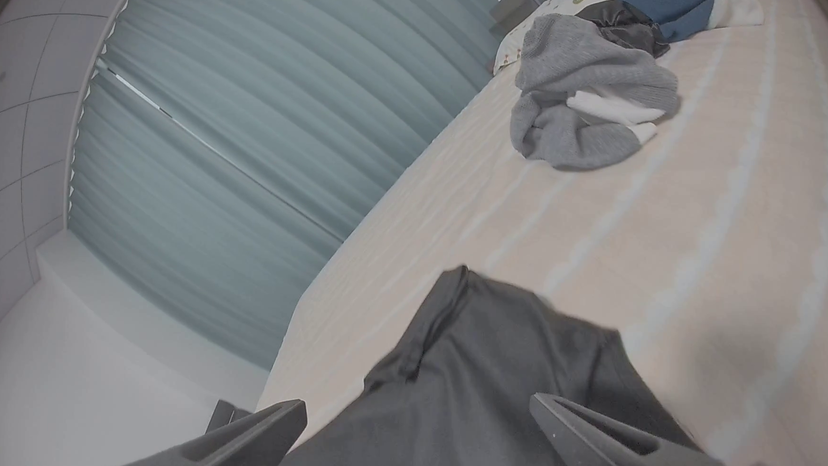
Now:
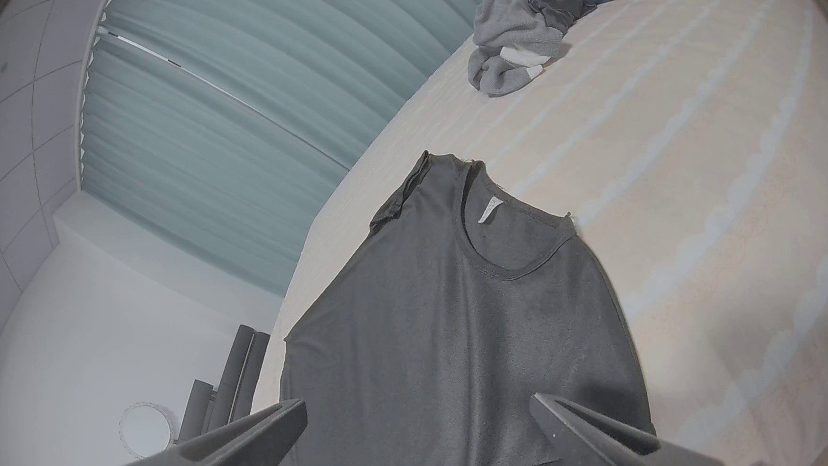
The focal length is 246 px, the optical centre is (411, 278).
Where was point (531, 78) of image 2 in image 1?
[641, 143]
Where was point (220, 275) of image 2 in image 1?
[201, 343]
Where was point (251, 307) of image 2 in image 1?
[233, 381]
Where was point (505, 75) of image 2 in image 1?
[583, 135]
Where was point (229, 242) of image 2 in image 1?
[212, 309]
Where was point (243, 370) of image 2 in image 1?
hidden
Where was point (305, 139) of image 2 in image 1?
[296, 206]
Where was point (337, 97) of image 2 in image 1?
[332, 163]
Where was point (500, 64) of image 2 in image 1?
[574, 118]
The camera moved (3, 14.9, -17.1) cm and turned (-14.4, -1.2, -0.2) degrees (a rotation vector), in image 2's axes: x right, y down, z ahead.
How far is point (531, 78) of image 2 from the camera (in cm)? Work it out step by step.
Same point in image 1: (641, 143)
Lens distortion: too large to triangulate
Depth ≈ 28.7 cm
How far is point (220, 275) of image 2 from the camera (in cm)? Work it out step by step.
Same point in image 1: (201, 343)
Lens distortion: too large to triangulate
Depth ≈ 213.3 cm
